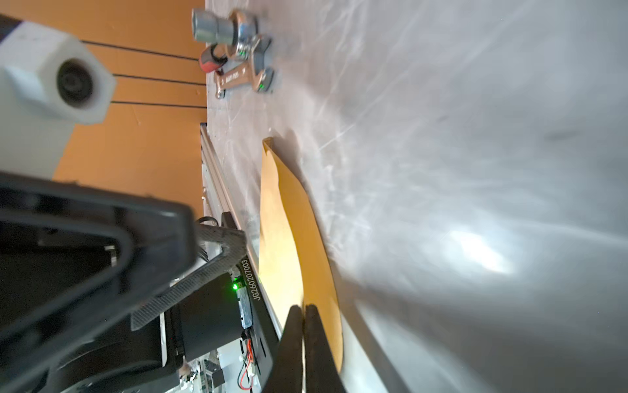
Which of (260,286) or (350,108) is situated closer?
(350,108)

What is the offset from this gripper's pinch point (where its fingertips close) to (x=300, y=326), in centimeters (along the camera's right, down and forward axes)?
(-0.1, -0.5, -1.5)

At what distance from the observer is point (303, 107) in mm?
109

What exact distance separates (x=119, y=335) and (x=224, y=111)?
0.671ft

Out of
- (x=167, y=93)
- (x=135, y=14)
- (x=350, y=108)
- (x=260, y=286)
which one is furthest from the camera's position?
(x=167, y=93)

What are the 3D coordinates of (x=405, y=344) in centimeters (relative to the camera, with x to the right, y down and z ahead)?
(3.2, 4.7, 7.3)

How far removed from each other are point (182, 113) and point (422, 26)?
43.4cm

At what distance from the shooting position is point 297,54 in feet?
0.36

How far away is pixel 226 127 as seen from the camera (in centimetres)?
24.9

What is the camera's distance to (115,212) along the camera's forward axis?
51mm

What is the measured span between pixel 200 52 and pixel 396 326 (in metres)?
0.43

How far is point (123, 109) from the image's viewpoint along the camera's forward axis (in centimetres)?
35.1

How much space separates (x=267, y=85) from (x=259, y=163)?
5.4cm

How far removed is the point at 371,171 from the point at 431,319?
46 mm

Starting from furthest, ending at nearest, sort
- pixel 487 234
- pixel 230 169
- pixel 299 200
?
pixel 230 169 → pixel 299 200 → pixel 487 234

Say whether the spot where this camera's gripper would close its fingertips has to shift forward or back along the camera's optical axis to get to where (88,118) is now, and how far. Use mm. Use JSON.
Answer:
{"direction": "forward", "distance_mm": 20}

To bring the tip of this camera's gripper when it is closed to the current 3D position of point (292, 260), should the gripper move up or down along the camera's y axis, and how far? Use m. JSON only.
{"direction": "up", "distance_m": 0.018}

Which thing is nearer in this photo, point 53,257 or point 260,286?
point 53,257

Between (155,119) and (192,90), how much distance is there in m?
0.08

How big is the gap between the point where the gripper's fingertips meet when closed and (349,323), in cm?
2.1

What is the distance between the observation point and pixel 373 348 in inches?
3.37

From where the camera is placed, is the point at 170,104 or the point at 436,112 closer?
the point at 436,112

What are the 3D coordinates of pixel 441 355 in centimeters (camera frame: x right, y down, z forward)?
(3.8, 4.4, 6.2)

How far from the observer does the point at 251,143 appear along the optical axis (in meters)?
0.18

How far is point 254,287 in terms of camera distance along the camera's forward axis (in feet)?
0.69

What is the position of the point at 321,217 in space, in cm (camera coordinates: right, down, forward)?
(0.7, 1.2, 10.7)

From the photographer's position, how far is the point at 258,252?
0.651 feet
